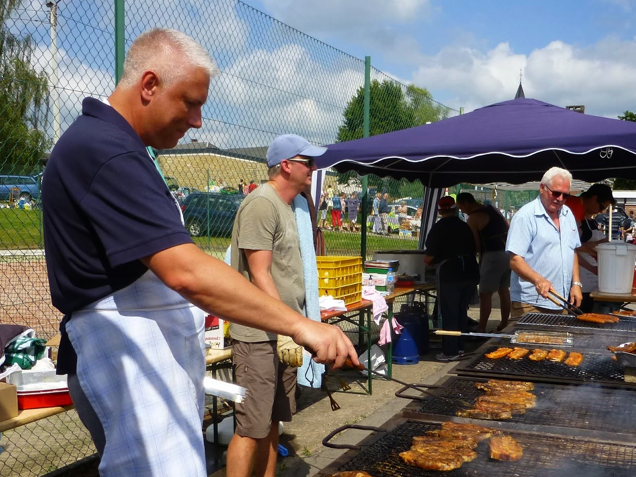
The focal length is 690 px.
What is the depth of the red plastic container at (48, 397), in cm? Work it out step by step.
Endpoints: (17, 401), (71, 397)
Actual span ≈ 28.5 cm
Span in pixels = √((71 − 17)² + (401 − 397)²) = 54 px
Distance = focal length × actual span / span in pixels = 690 × 28.5 / 54 = 364.2 cm
